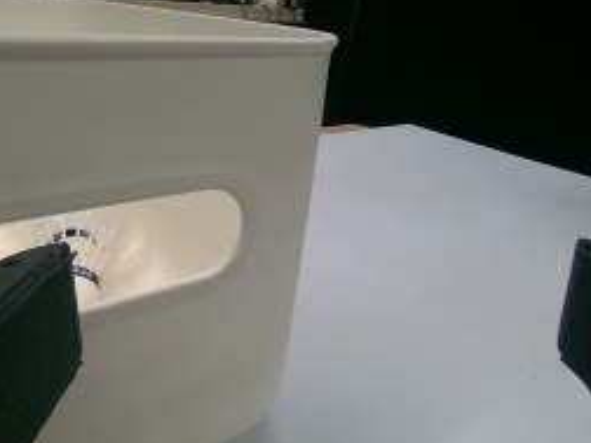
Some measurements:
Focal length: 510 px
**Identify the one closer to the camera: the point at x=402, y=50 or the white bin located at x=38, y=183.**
white bin located at x=38, y=183

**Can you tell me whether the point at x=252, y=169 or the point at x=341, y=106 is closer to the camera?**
point at x=252, y=169

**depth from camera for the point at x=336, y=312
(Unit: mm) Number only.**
287

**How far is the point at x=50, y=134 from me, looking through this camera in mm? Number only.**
98

